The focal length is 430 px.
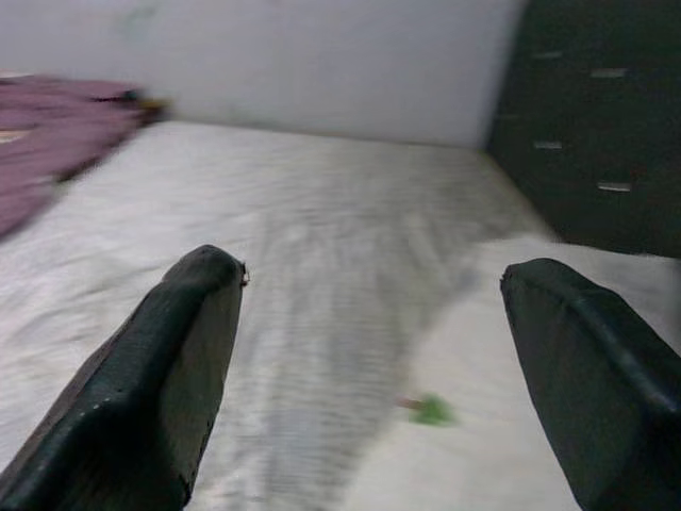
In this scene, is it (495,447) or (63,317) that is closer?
(495,447)

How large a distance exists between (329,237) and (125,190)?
0.477 m

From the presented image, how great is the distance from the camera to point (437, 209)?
3.392ft

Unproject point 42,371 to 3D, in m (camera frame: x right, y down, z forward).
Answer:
(-0.377, 0.152, 0.539)

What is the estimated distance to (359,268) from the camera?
2.618ft

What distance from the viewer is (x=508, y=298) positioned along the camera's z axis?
0.105 meters

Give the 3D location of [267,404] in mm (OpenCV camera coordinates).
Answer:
(-92, 191, 532)

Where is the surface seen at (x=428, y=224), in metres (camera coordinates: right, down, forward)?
(0.195, -0.058, 0.968)

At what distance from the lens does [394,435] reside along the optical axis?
0.400 m

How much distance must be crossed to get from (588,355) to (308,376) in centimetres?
53.5

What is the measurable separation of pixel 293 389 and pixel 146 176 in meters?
0.710

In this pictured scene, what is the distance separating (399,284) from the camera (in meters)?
0.772

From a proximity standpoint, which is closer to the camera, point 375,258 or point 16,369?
point 16,369

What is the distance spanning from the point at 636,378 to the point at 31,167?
1.151 meters

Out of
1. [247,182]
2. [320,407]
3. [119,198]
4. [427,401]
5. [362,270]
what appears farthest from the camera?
[247,182]

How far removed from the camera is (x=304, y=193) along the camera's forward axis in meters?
1.032

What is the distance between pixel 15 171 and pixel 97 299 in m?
0.485

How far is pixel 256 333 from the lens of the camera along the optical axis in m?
0.631

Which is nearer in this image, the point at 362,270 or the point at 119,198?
the point at 362,270

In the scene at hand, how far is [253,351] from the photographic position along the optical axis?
601 mm

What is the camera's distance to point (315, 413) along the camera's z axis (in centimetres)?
52.8

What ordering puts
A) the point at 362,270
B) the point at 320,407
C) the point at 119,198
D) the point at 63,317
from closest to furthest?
the point at 320,407
the point at 63,317
the point at 362,270
the point at 119,198
